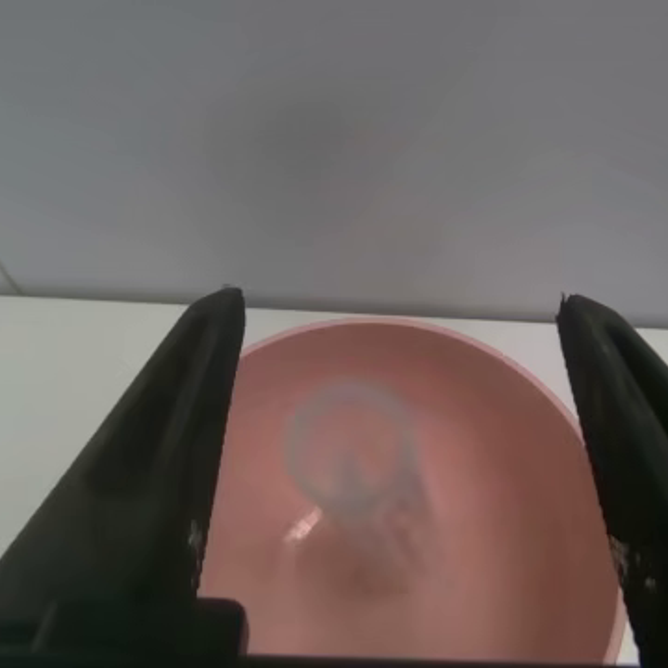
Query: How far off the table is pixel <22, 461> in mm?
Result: 0
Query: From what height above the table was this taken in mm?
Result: 246
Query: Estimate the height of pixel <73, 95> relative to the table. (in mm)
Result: 123
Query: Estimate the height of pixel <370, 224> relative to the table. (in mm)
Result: 60
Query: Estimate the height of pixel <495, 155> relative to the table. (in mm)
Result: 100
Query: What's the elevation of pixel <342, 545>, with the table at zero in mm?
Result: 16
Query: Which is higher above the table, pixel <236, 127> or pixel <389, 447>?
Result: pixel <236, 127>
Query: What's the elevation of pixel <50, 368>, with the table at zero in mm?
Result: 0
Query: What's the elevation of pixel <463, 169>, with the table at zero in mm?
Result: 92
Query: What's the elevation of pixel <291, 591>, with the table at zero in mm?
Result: 18
